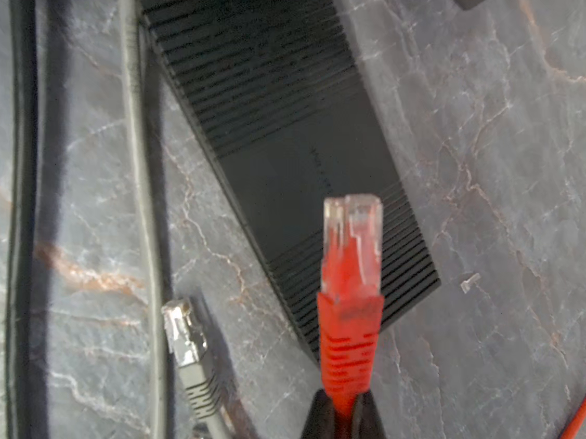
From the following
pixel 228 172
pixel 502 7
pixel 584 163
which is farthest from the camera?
pixel 584 163

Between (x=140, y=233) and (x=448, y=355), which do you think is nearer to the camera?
(x=140, y=233)

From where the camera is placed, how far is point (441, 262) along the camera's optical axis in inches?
7.27

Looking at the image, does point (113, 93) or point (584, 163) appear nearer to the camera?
point (113, 93)

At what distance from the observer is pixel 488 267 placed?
0.640 feet

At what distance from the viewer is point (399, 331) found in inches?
7.10

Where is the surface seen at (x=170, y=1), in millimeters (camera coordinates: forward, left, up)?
(116, 38, 65)

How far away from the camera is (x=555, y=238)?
0.693ft

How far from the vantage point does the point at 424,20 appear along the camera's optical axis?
0.564 feet

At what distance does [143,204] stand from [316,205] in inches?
2.58

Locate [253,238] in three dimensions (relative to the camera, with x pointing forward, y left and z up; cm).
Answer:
(13.3, 1.4, -0.6)

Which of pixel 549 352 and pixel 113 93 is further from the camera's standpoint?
pixel 549 352

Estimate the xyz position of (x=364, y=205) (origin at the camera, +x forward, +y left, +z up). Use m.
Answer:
(0.071, -0.015, 0.003)

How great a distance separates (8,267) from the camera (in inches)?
5.03

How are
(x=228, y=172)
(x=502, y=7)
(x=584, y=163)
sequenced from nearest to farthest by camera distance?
(x=228, y=172) → (x=502, y=7) → (x=584, y=163)

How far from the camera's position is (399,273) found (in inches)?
5.83

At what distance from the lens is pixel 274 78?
0.130m

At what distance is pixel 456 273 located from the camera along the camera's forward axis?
189 millimetres

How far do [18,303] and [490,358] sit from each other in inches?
8.98

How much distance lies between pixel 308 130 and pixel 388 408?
141 millimetres

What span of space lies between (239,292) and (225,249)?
0.061 ft

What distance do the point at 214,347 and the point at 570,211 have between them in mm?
233

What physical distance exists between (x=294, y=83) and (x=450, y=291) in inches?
5.29
